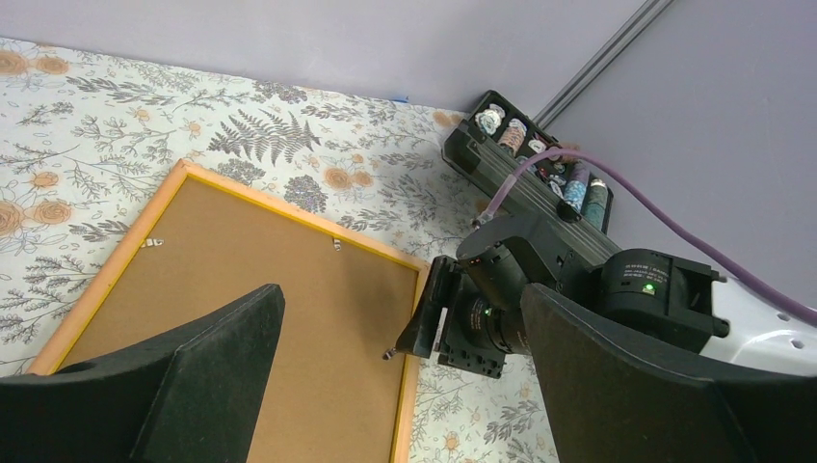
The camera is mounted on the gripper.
**In which direction and by how much should the end effector translate sideways to align with the brown board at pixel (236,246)?
[A] right by 19.5 centimeters [B] left by 19.5 centimeters**
[B] left by 19.5 centimeters

**Approach-axis distance from fingertips to the brown board, please.
[A] 20.9 centimeters [B] 44.0 centimeters**
[A] 20.9 centimeters

